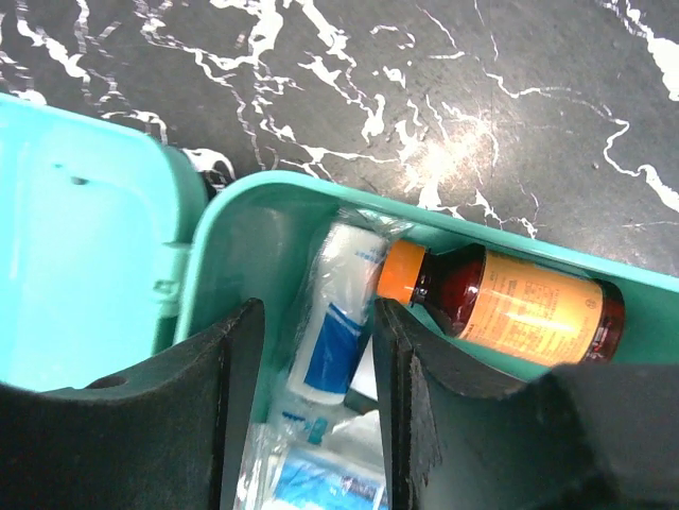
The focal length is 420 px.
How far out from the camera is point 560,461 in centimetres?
3.8

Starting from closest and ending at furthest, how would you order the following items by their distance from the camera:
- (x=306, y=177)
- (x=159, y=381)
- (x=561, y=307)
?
(x=159, y=381) < (x=306, y=177) < (x=561, y=307)

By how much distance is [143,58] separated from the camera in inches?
9.41

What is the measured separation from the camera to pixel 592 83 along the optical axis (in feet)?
0.641

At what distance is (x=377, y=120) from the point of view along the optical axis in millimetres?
217

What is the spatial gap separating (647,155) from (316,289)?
0.549 ft

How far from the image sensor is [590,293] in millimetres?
166

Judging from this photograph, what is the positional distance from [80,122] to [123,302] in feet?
0.218

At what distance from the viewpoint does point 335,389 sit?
0.624ft

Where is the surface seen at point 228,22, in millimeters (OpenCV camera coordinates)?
(-61, -129, 227)

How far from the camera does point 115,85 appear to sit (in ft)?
0.803

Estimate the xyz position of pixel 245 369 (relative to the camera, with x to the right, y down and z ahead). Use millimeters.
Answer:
(-27, 31, 118)

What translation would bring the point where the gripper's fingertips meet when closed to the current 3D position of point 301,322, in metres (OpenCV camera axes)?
(-0.010, 0.013, 0.049)

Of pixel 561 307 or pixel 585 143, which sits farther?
pixel 585 143

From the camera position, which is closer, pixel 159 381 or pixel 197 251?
pixel 159 381

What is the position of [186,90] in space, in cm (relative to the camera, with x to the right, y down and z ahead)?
(-8.8, -9.6, 23.6)

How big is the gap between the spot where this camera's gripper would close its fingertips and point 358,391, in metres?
0.068

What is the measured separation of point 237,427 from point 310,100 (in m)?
0.172

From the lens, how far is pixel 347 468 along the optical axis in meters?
0.185

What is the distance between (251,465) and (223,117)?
0.182 meters

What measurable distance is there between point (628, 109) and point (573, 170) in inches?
1.40

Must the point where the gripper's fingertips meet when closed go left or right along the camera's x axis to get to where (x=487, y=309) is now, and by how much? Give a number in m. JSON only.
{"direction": "right", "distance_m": 0.069}

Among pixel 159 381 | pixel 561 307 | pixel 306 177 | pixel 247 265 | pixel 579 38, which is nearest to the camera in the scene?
pixel 159 381

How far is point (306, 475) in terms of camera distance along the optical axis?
18.6 centimetres

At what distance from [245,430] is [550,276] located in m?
0.131

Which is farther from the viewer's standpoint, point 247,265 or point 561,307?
point 561,307

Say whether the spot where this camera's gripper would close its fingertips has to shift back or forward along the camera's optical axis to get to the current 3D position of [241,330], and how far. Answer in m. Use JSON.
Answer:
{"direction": "back", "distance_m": 0.036}
